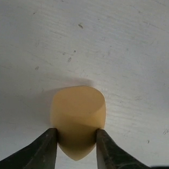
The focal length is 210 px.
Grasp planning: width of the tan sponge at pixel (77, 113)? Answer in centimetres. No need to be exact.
4 centimetres wide.
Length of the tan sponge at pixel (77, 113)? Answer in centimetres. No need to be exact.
About 6 centimetres, I think.
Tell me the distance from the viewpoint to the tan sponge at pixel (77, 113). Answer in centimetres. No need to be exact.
15 centimetres or so.
